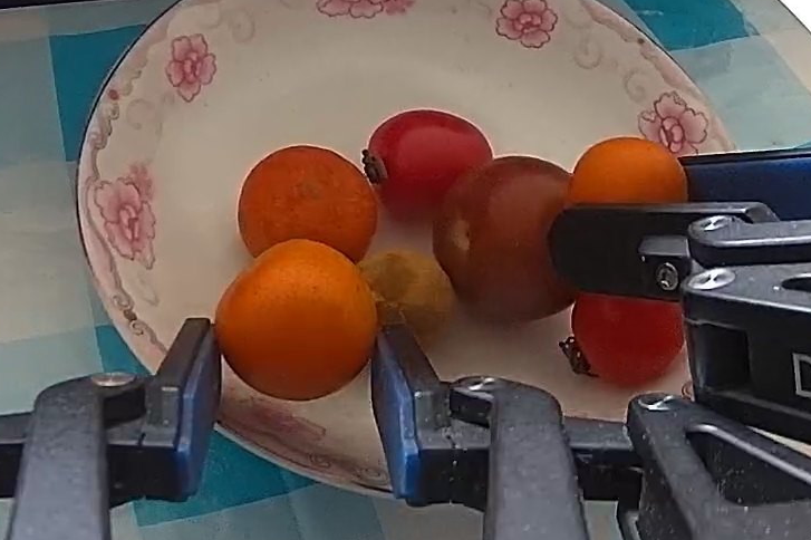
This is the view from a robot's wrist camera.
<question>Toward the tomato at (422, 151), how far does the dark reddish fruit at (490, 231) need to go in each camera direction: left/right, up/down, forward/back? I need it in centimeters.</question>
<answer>1.2 left, then 1.8 up, then 2.9 forward</answer>
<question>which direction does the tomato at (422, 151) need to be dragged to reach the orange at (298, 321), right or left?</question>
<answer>left</answer>
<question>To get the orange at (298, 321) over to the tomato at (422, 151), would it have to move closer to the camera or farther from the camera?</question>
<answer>farther</answer>
